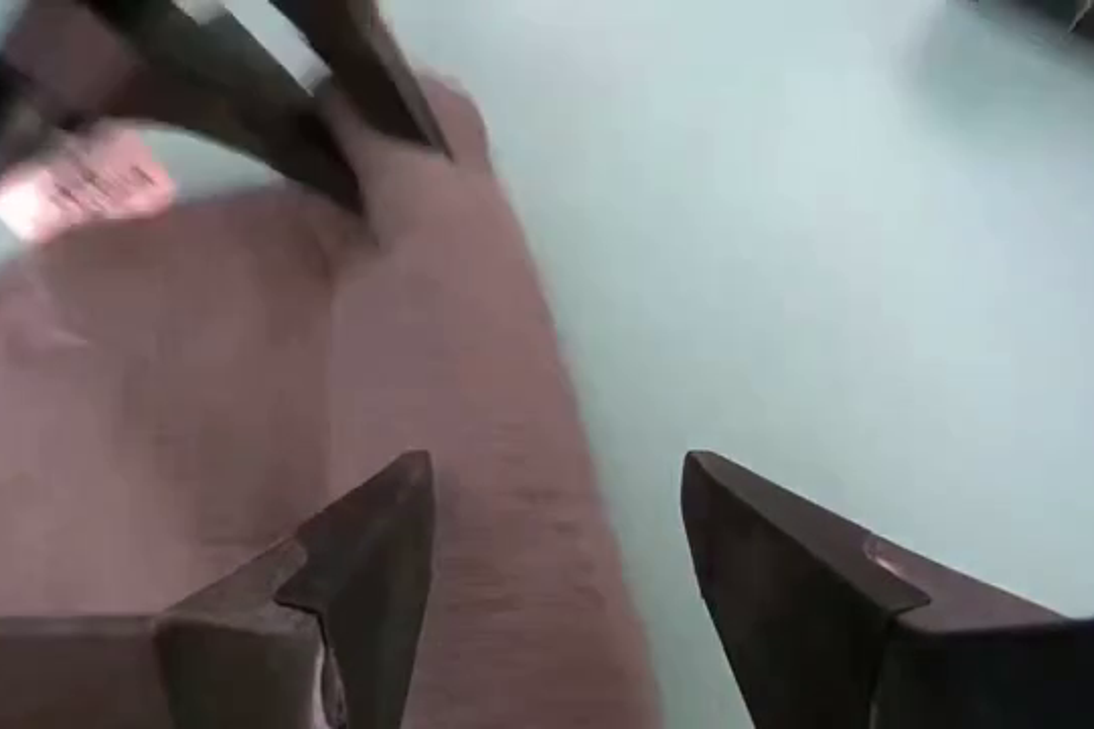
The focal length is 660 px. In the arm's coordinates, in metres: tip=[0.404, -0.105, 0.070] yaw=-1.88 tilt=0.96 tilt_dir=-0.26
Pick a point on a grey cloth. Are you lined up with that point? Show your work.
Grey cloth: at (223, 347)
Going straight down, the gripper lands at: (561, 582)
Gap right in the picture ≈ -0.098 m
Gap up in the picture ≈ 0.073 m
Picture right, in the arm's axes = (cos(yaw), sin(yaw)) = (cos(-1.88), sin(-1.88)) = (-0.304, -0.953)
Picture up, in the arm's axes = (-sin(yaw), cos(yaw)) = (0.953, -0.304)
Move = gap right · picture right + gap up · picture up = -0.098 · (-0.304, -0.953) + 0.073 · (0.953, -0.304) = (0.099, 0.071) m
New position = tip + move = (0.404, -0.105) + (0.099, 0.071) = (0.503, -0.034) m
Distance to move = √(0.099² + 0.071²) = 0.122 m
Lined up (within 0.02 m)? 0.122 ≥ 0.02, so no
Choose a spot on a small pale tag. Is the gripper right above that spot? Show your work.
Small pale tag: at (120, 181)
Going straight down, the gripper lands at: (561, 582)
Gap right in the picture ≈ -0.142 m
Gap up in the picture ≈ 0.133 m
Picture right, in the arm's axes = (cos(yaw), sin(yaw)) = (cos(-1.88), sin(-1.88)) = (-0.304, -0.953)
Picture up, in the arm's axes = (-sin(yaw), cos(yaw)) = (0.953, -0.304)
Move = gap right · picture right + gap up · picture up = -0.142 · (-0.304, -0.953) + 0.133 · (0.953, -0.304) = (0.170, 0.095) m
New position = tip + move = (0.404, -0.105) + (0.170, 0.095) = (0.574, -0.010) m
Distance to move = √(0.170² + 0.095²) = 0.195 m
Lined up (within 0.02 m)? 0.195 ≥ 0.02, so no
